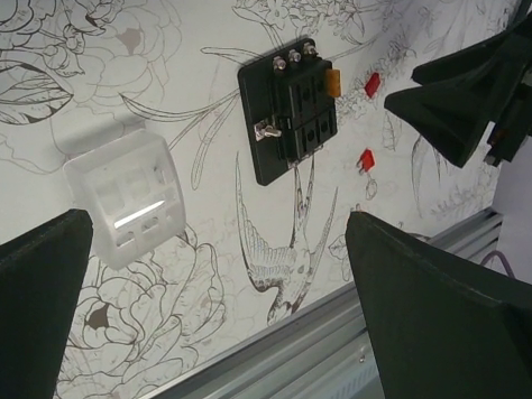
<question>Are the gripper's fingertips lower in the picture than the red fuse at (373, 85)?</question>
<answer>yes</answer>
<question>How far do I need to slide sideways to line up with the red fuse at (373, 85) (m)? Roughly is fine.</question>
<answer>0.13 metres to the right</answer>
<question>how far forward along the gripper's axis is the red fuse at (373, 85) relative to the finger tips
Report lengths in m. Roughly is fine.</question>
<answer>~0.21 metres</answer>
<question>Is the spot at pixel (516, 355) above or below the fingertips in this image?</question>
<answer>below</answer>
